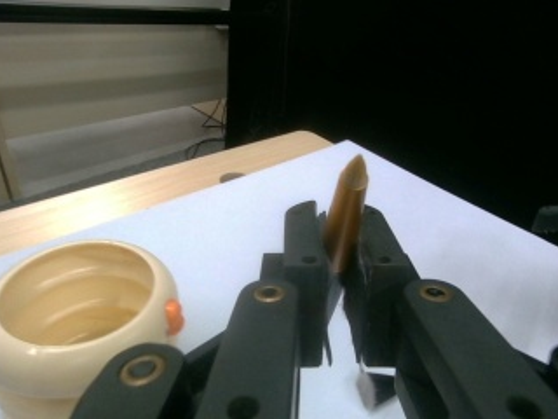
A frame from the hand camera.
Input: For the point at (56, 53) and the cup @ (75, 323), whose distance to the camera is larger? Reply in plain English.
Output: The point at (56, 53) is more distant.
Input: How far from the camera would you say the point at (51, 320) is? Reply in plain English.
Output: It's about 9.7 inches away.
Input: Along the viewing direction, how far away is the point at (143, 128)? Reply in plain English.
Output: Estimated at 72.8 inches.
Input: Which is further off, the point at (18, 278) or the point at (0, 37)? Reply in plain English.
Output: The point at (0, 37).
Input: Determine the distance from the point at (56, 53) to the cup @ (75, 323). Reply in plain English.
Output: That's roughly 53.9 inches.
